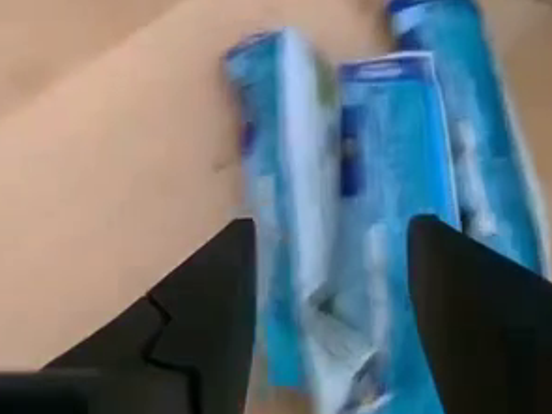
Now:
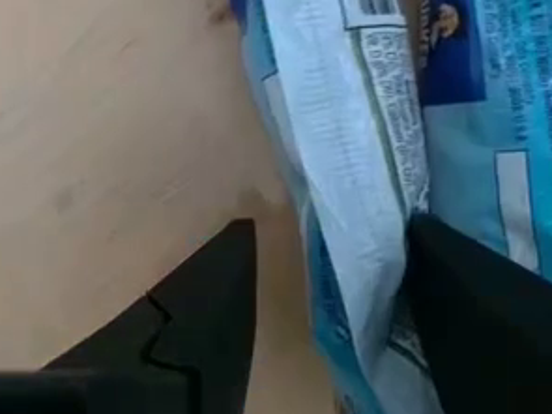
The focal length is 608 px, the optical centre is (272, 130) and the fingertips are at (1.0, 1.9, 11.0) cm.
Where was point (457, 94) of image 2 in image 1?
[352, 191]
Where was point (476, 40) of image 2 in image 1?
[363, 160]
